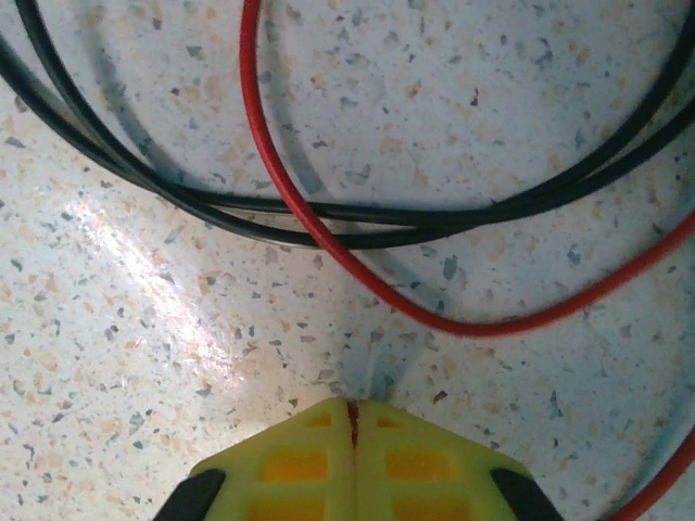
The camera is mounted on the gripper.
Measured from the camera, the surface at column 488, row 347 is 4 inches away.
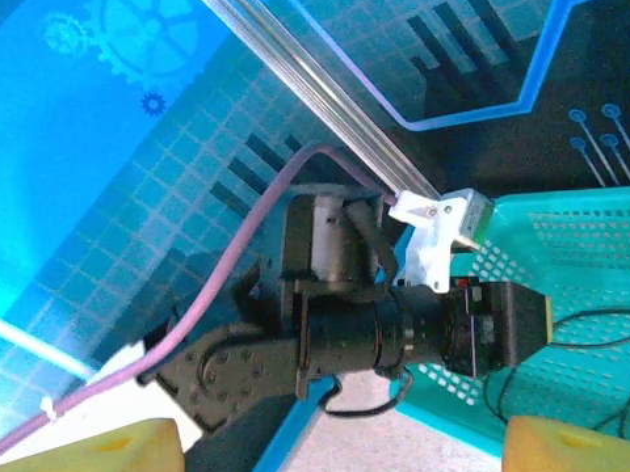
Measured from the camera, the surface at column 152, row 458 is 3 inches away.
